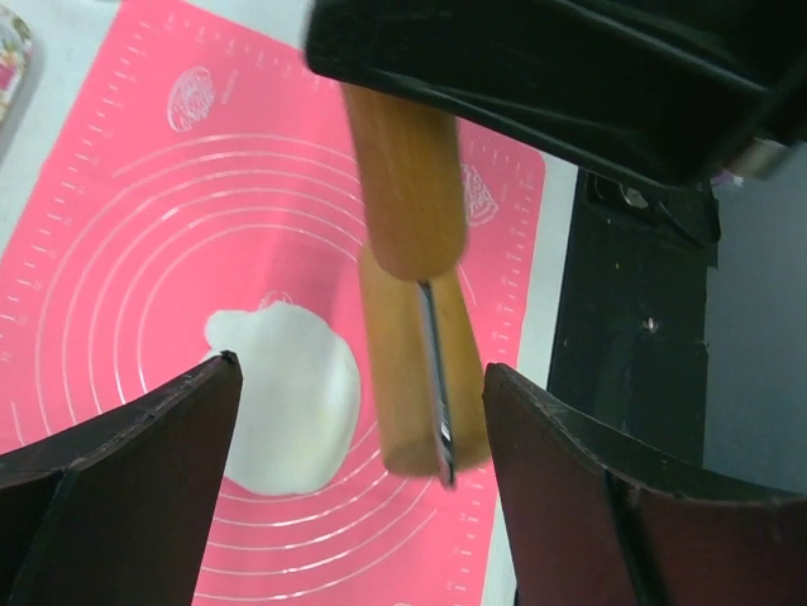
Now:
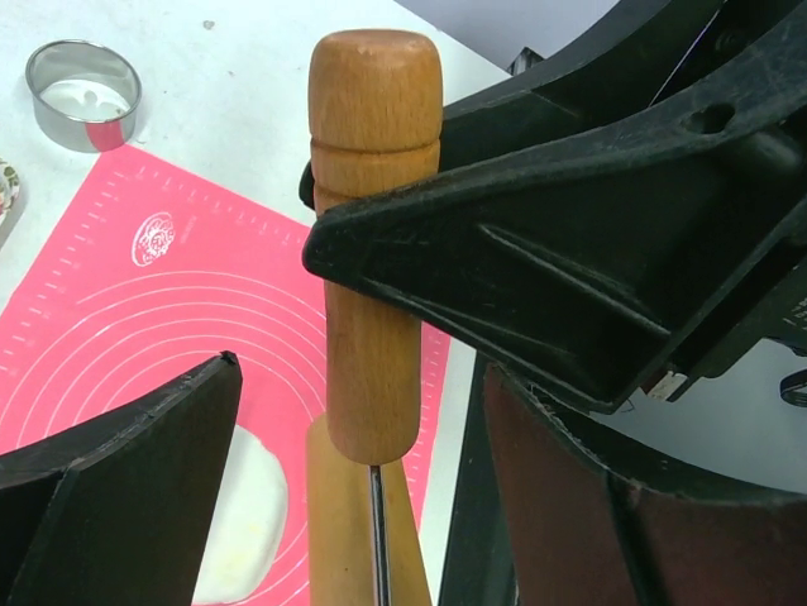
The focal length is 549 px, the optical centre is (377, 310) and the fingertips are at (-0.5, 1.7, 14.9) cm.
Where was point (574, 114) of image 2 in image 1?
out of view
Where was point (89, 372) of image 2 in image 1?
[133, 251]
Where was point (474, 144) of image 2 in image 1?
out of view
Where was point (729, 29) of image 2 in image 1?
out of view
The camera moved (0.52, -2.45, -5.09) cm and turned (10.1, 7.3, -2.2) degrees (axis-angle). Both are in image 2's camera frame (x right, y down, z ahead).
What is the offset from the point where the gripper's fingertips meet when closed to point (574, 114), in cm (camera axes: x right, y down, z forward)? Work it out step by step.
Match in image 1: out of view, so can't triangulate
Estimated depth ≈ 14.1 cm
Right of the camera = (x - centre x) * depth / focal length = (574 - 377) * 14.1 / 549 = 5.1 cm
Down from the camera = (y - centre y) * depth / focal length = (114 - 310) * 14.1 / 549 = -5.0 cm
From the fingertips = (right, down, depth) - fingertips = (5.1, -5.0, 14.1) - (-0.5, 1.7, 14.9) = (5.6, -6.7, -0.8) cm
Between the fingers? no
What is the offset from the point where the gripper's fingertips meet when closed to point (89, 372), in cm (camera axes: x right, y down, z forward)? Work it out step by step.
Match in image 1: (133, 251)
Lens distortion: small
Corrected for the turn = (133, 251) rotated by (-10.1, -7.3, 2.2) degrees = (46, 336)
Parallax in x = 46 - 89 = -43 px
Pixels from centre = 46 - 377 = -331 px
Depth = (focal length * move right - pixels from centre * move ahead) / parallax = (549 * 0.52 - (-331) * (-5.09)) / (-43) = (285.48 - 1684.79) / (-43) = -1399.31 / (-43) = 32.5 cm
Right of the camera ≈ -17.2 cm
Down from the camera ≈ 3.7 cm
From the fingertips = (right, down, depth) - fingertips = (-17.2, 3.7, 32.5) - (-0.5, 1.7, 14.9) = (-16.7, 2.0, 17.6) cm
Between the fingers? no
